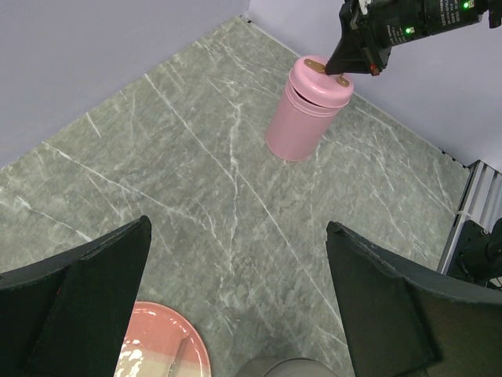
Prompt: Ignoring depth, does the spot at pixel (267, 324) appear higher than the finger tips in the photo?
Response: No.

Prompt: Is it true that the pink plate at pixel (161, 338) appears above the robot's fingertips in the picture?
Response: No.

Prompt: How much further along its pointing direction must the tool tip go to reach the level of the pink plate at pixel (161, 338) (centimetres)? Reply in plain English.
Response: Along the gripper's pointing direction, the pink plate at pixel (161, 338) lies ahead of the fingertips by 2.9 cm.

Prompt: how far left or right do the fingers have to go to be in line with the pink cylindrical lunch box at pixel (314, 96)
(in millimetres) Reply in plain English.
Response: The off-center distance of the pink cylindrical lunch box at pixel (314, 96) from the gripper centerline is 103 mm to the right.

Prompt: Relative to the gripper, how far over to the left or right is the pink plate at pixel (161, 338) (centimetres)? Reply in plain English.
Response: Relative to the jaws, the side-to-side position of the pink plate at pixel (161, 338) is 11.8 cm to the left.

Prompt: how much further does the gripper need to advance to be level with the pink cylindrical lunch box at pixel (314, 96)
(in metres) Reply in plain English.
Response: For the fingertips to be even with the pink cylindrical lunch box at pixel (314, 96), the arm must advance 0.337 m.

